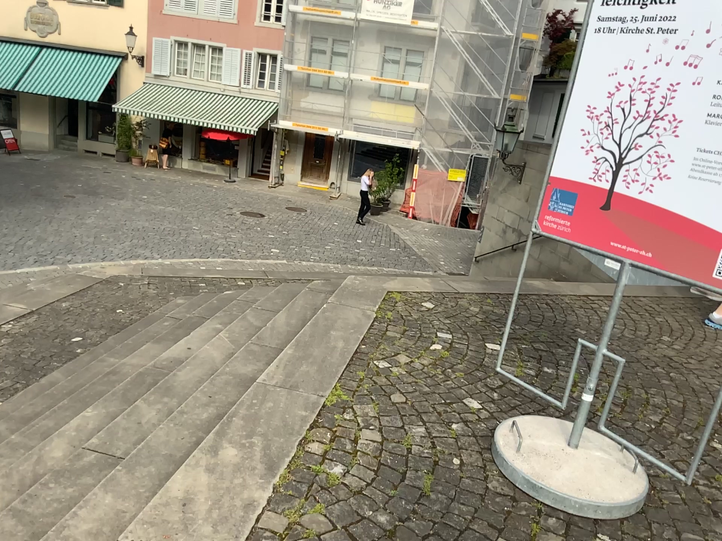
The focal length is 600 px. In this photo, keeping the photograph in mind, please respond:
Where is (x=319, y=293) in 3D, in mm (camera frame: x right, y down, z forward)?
(-289, 176, 4754)

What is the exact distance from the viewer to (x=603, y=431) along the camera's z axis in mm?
2783

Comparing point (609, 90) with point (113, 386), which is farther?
point (113, 386)

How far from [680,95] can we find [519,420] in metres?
1.49

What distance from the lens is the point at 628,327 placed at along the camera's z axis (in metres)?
4.70

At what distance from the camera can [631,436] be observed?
3047 mm

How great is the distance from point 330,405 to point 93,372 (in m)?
2.24

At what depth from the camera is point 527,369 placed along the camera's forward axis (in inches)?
139

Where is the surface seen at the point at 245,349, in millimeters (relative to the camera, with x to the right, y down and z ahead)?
(-680, 487, 3717)

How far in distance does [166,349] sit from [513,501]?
283 centimetres

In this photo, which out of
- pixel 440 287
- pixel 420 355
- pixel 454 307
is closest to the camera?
pixel 420 355

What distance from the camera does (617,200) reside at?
92.6 inches

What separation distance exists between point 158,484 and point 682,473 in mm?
2325

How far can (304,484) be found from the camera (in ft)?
7.18

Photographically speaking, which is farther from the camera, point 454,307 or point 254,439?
point 454,307

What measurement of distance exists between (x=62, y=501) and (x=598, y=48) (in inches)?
109

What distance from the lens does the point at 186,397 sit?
318 centimetres

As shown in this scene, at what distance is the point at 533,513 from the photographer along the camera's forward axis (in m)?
2.32

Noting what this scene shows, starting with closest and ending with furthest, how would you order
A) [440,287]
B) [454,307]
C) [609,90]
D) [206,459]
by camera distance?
[206,459] < [609,90] < [454,307] < [440,287]

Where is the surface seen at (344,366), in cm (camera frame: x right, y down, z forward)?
(-6, 51, 318)

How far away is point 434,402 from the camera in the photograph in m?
2.98

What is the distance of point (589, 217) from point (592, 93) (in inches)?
19.8
